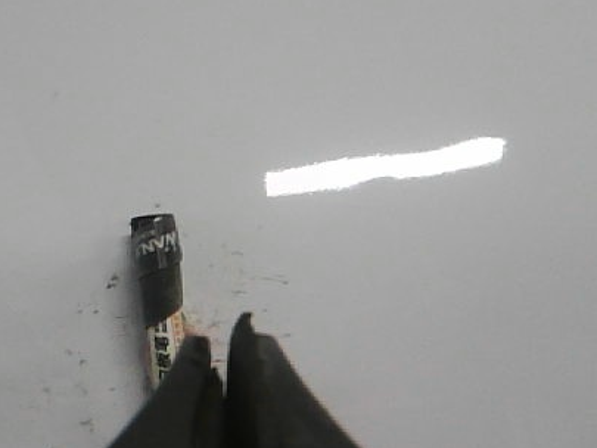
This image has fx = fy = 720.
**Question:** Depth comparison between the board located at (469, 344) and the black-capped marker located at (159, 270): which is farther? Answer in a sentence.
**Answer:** It would be the board.

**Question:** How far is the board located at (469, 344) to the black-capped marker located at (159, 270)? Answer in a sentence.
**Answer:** They're about 5.9 inches apart.

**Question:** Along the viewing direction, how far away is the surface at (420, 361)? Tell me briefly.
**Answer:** Maybe 13.6 inches.

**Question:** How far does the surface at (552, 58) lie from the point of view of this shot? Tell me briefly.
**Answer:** Approximately 13.7 inches.

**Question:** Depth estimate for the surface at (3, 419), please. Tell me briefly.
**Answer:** Close to 12.7 inches.

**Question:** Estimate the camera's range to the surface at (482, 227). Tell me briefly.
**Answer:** Roughly 13.6 inches from the viewpoint.

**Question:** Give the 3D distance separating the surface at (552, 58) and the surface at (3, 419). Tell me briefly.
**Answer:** Approximately 11.9 inches.

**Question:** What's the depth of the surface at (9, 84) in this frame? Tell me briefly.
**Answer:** 12.6 inches.

